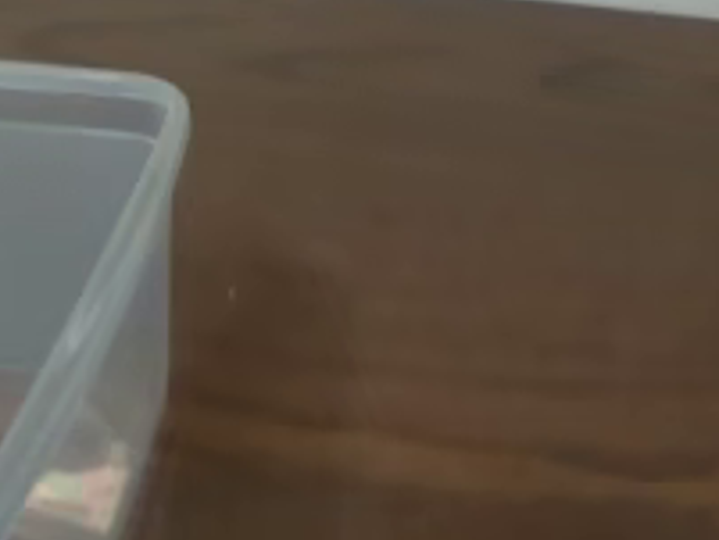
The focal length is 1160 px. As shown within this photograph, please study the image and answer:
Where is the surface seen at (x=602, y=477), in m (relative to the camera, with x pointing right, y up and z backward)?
(0.070, -0.059, -0.333)

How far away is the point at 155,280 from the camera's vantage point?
0.305m

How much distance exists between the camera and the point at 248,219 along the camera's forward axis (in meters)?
0.434

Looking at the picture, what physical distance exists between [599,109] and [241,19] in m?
0.183

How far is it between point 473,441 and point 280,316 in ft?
0.270

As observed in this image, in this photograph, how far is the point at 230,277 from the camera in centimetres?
40.9

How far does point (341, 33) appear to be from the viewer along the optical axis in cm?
55.9

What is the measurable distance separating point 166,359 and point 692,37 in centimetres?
34.6

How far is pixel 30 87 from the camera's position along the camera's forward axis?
312mm

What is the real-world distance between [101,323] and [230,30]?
13.24 inches

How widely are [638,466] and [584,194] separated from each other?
14.3cm

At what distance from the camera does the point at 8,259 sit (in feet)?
1.120

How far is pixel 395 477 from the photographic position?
13.18 inches

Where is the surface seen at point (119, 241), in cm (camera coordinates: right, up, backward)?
(-5.1, 0.7, -26.6)

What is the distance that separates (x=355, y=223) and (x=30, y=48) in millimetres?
196

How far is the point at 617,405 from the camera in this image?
358 millimetres

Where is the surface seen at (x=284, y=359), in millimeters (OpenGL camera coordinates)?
(-22, -27, -375)

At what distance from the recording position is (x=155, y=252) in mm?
293
